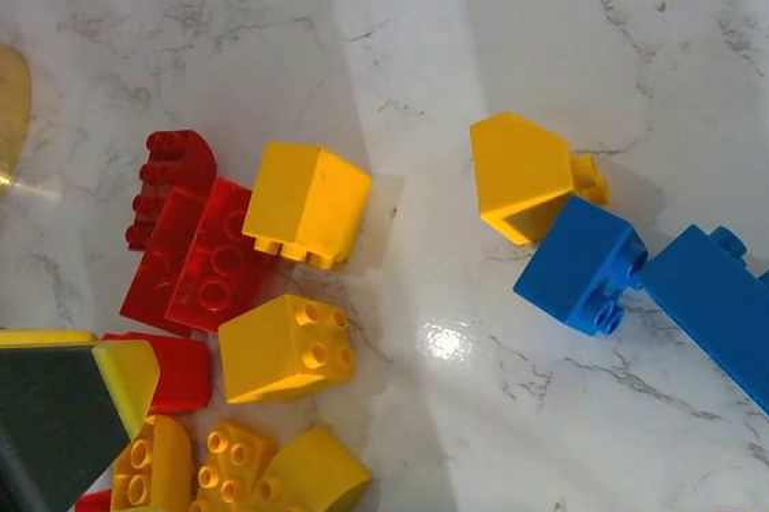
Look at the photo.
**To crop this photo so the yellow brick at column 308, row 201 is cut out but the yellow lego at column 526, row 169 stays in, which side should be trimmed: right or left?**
Left.

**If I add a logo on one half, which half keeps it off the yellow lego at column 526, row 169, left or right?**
Left.

